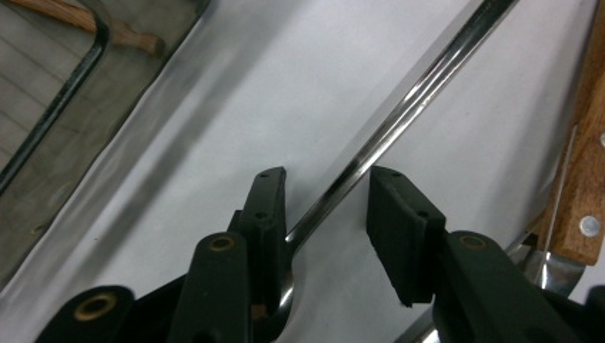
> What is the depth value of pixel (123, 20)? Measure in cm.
about 7.8 cm
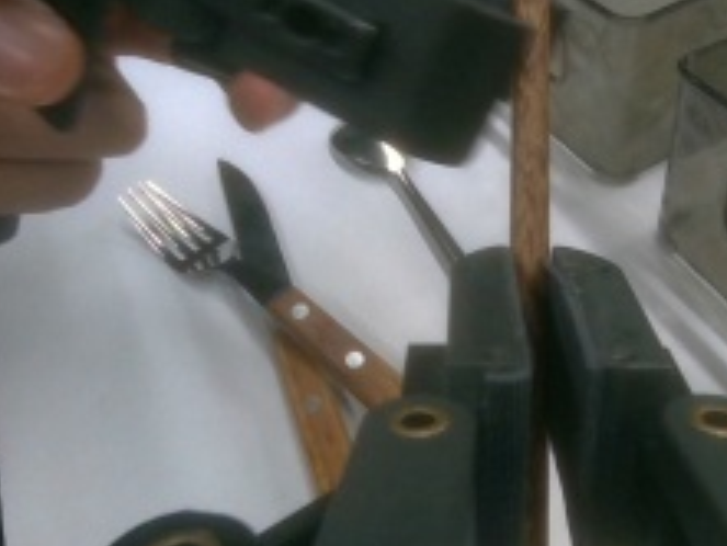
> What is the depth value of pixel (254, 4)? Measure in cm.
about 10.1 cm
